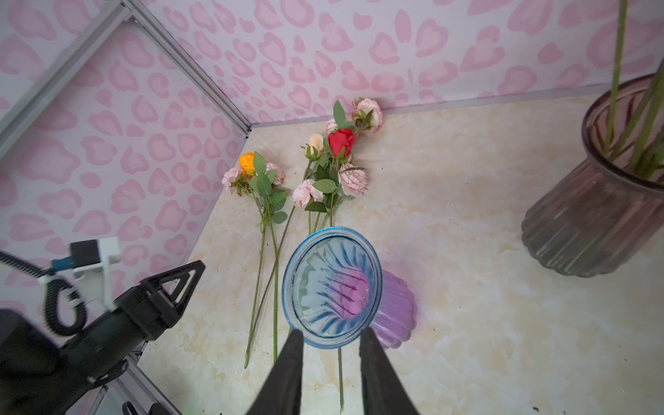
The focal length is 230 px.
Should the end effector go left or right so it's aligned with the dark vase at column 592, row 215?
Right.

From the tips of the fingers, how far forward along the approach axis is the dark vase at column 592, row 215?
0.127 meters.

